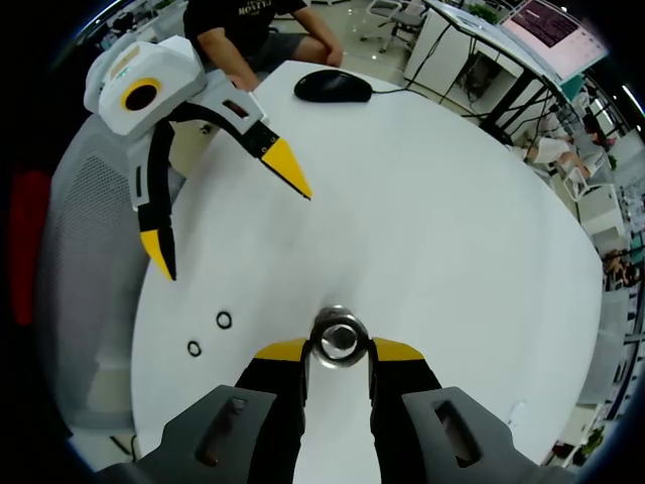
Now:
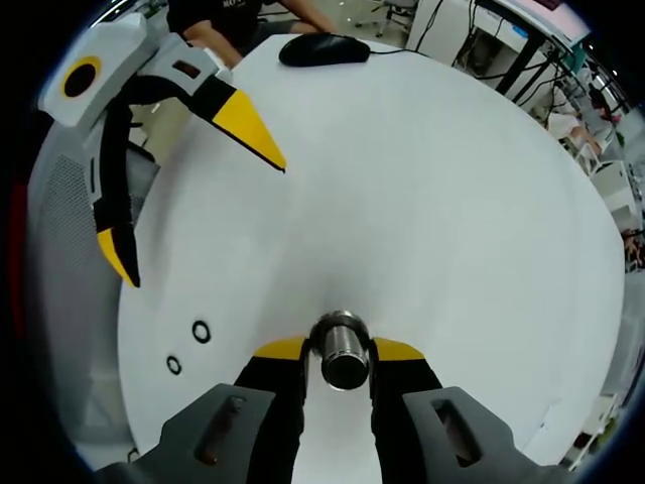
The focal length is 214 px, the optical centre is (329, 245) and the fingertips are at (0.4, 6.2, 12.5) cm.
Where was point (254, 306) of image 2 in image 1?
[270, 300]
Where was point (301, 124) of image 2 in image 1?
[314, 157]
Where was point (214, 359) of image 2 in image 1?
[233, 343]
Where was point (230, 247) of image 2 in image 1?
[253, 252]
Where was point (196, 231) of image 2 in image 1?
[223, 237]
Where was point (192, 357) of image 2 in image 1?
[213, 342]
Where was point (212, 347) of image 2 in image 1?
[232, 333]
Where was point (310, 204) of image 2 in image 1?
[320, 221]
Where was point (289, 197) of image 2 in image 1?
[303, 213]
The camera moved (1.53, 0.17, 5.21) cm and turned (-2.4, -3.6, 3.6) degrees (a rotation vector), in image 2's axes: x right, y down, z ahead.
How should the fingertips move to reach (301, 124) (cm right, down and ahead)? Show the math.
Match in image 1: (314, 157)
Lens distortion: too large to triangulate
Depth by eye ~ 16.6 cm
Right of the camera ~ -2.4 cm
Down from the camera ~ -10.7 cm
Offset = (right, down, depth) - fingertips = (-2.4, -10.7, 16.6) - (0.4, 6.2, 12.5) = (-2.8, -16.9, 4.1) cm
Between the fingers? no
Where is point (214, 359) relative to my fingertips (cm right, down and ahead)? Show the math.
Match in image 1: (233, 343)
Lens distortion: too large to triangulate
Depth by eye ~ 13.3 cm
Right of the camera ~ -9.1 cm
Down from the camera ~ 8.9 cm
Offset = (right, down, depth) - fingertips = (-9.1, 8.9, 13.3) - (0.4, 6.2, 12.5) = (-9.5, 2.7, 0.8) cm
Between the fingers? no
